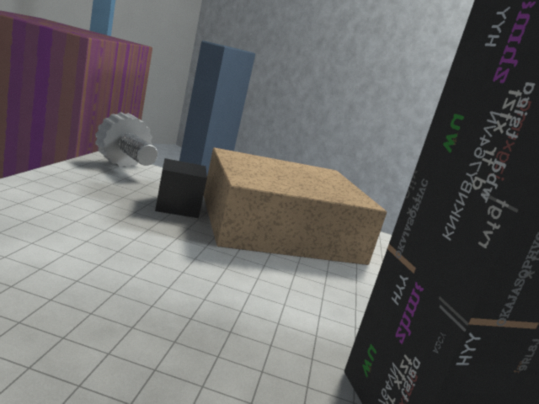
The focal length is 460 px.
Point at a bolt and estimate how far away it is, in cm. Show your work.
Location: (125, 140)
Edges: (95, 142), (151, 137)
Apparent span = sqrt((151 - 95)**2 + (142 - 137)**2) = 56 px
Physical span ~ 5.0 cm
Depth = focal length * physical span / apparent span = 460 * 5.0 / 56 = 41.1 cm
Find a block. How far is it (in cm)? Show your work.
Location: (181, 188)
Edges: (177, 214), (186, 163)
Apparent span = sqrt((186 - 177)**2 + (214 - 163)**2) = 52 px
Physical span ~ 4.2 cm
Depth = focal length * physical span / apparent span = 460 * 4.2 / 52 = 37.2 cm
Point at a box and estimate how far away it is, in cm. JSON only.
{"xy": [290, 209], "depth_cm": 31.4}
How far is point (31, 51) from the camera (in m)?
1.672
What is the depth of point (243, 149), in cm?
360.8
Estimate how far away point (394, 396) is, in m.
0.176
